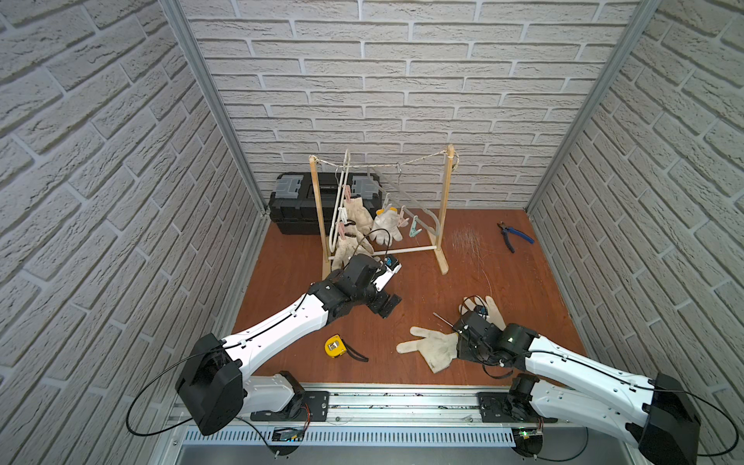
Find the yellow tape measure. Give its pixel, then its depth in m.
(335, 345), 0.833 m
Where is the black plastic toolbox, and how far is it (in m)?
(291, 208), 1.005 m
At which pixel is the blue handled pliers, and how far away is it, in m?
(506, 230), 1.147 m
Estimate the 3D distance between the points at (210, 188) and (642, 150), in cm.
123.5
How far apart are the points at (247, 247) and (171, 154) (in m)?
0.493
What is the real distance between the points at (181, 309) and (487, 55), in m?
1.120
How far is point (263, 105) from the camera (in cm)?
92.3
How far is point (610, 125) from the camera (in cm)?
83.8
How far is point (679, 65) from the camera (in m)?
0.636
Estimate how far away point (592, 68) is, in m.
0.835
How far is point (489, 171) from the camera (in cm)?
112.4
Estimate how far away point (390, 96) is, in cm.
89.9
